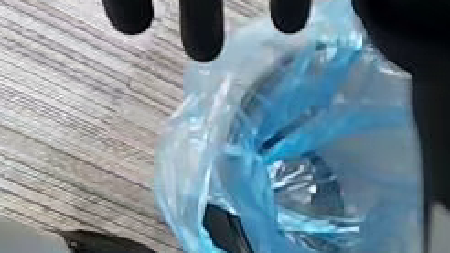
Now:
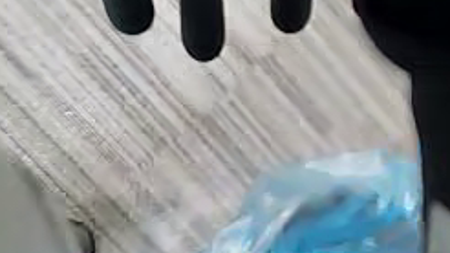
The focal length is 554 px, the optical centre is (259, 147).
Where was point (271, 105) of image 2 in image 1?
hidden
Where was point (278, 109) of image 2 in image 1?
hidden
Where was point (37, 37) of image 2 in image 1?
out of view
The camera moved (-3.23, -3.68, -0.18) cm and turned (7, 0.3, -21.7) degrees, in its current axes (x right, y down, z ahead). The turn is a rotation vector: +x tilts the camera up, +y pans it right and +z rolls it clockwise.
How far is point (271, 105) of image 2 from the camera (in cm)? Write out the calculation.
In image 1: hidden, so can't triangulate
Depth by eye ≈ 66.5 cm
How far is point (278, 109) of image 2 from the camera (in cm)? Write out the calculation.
In image 1: hidden, so can't triangulate
Depth by eye ≈ 66.7 cm
